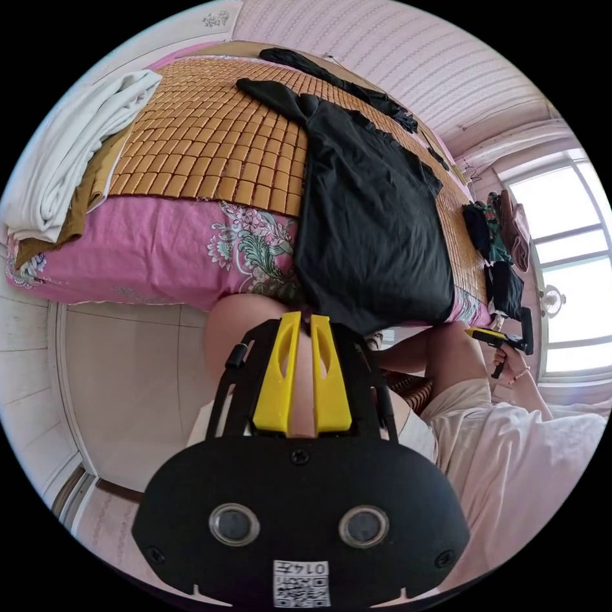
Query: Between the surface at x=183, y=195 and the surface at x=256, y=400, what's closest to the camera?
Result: surface at x=256, y=400
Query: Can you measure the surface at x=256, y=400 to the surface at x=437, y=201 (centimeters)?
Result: 93.7
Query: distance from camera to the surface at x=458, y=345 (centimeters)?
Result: 49.3
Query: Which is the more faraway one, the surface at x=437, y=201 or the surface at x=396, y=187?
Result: surface at x=437, y=201
